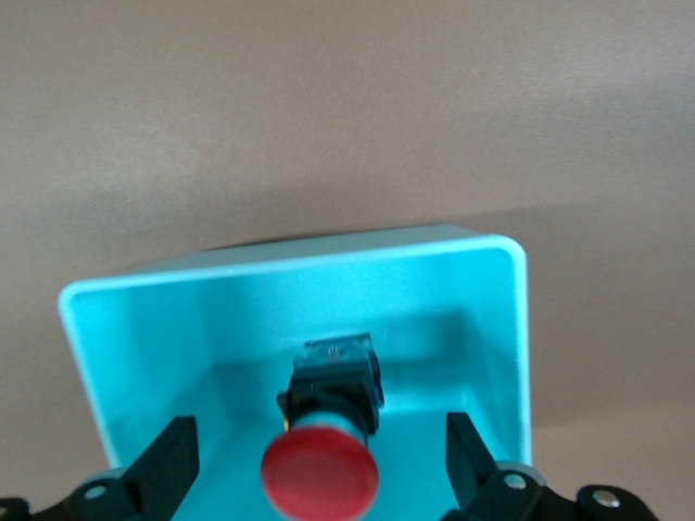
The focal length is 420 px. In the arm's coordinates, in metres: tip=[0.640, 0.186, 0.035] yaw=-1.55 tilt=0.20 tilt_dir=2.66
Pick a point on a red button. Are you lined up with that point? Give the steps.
Red button: at (319, 474)
Spot straight below the gripper: (324, 424)
Error right in the picture ~ 0.004 m
Error up in the picture ~ 0.007 m (measured in the arm's xy plane; from this camera angle, the point appears below the landing spot)
Picture right, in the arm's axes = (cos(yaw), sin(yaw)) = (cos(-1.55), sin(-1.55)) = (0.021, -1.000)
Picture up, in the arm's axes = (-sin(yaw), cos(yaw)) = (1.000, 0.021)
Move = error right * picture right + error up * picture up = 0.004 * (0.021, -1.000) + 0.007 * (1.000, 0.021) = (0.007, -0.004) m
New position = tip + move = (0.640, 0.186) + (0.007, -0.004) = (0.647, 0.182) m
Length of the move = sqrt(0.007**2 + (-0.004)**2) = 0.008 m
Lined up (within 0.02 m)? 0.008 < 0.02, so yes
